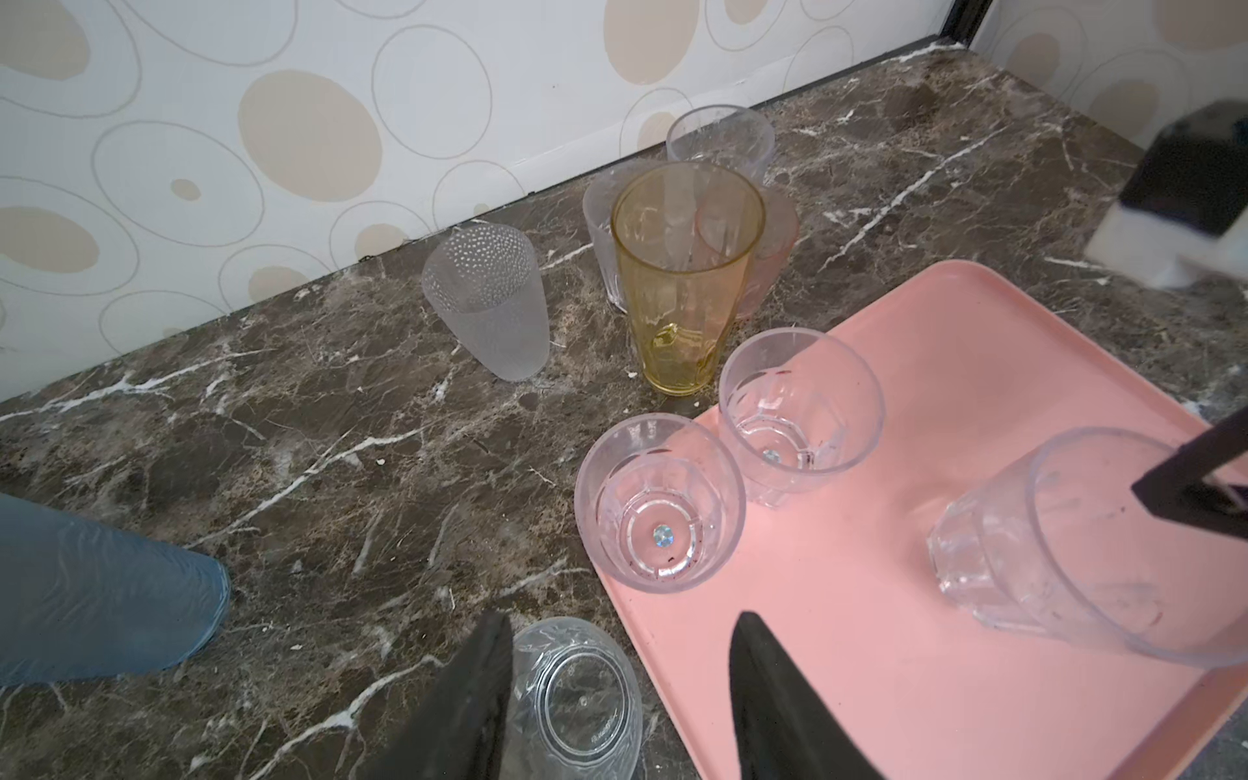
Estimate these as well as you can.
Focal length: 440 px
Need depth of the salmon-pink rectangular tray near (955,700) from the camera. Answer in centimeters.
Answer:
24
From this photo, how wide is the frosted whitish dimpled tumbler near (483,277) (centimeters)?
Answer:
7
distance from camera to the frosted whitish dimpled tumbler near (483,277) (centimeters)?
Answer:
32
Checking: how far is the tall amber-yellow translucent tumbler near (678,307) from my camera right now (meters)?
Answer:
0.24
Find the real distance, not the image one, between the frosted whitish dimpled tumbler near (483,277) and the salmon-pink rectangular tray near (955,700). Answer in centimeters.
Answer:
38
